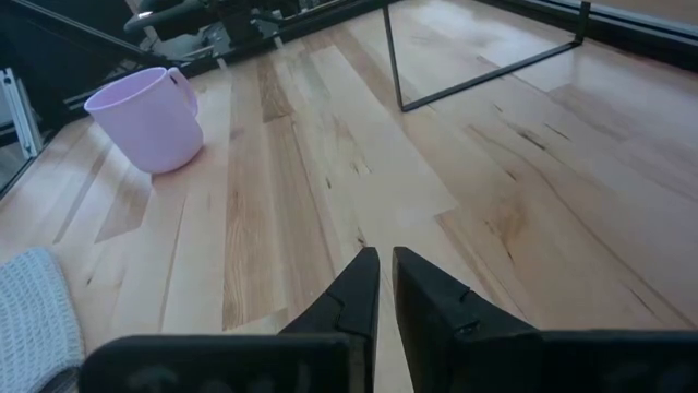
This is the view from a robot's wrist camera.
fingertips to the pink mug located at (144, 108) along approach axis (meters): 0.256
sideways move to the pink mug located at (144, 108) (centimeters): left by 21.3
